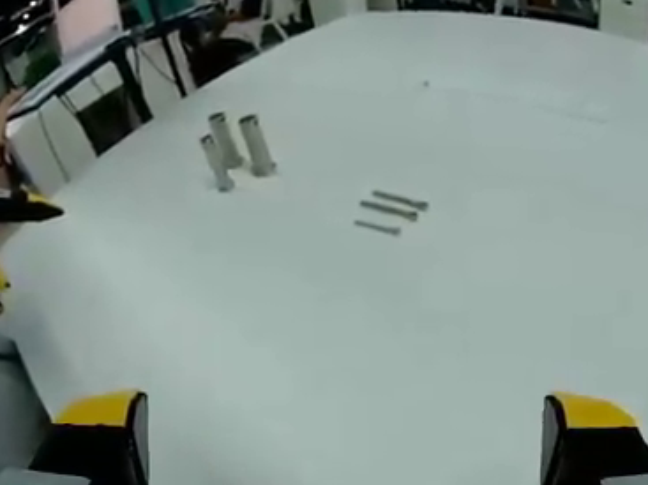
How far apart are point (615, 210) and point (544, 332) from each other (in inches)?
5.93

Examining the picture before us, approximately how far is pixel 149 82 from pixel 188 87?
0.271m

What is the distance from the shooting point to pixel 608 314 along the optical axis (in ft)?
0.627

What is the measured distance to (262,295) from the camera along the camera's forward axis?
0.272 meters

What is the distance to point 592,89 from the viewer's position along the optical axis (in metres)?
0.417

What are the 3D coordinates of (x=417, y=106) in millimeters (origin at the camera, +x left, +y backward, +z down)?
(-120, -448, -174)

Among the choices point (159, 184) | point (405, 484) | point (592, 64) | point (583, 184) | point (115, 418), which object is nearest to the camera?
point (115, 418)

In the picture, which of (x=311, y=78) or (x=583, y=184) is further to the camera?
(x=311, y=78)

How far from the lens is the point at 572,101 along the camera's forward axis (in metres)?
0.398

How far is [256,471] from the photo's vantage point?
0.581 feet

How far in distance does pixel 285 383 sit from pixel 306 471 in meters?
0.058

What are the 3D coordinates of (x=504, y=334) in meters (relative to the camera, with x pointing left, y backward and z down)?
(-0.110, -0.206, 0.057)

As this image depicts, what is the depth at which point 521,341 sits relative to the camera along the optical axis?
200 millimetres

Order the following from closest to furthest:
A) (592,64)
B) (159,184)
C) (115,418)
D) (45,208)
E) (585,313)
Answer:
1. (115,418)
2. (585,313)
3. (45,208)
4. (159,184)
5. (592,64)

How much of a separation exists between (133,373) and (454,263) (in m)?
0.249

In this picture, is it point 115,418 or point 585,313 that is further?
point 585,313

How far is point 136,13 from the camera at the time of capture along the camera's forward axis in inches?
67.20

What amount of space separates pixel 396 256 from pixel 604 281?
0.159 m

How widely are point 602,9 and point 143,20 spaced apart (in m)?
2.975

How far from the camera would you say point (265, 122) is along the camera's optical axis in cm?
49.9

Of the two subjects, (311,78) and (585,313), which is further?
(311,78)

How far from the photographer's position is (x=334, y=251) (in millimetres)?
291

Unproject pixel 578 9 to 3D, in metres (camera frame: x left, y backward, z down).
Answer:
(-2.866, -2.872, -2.614)
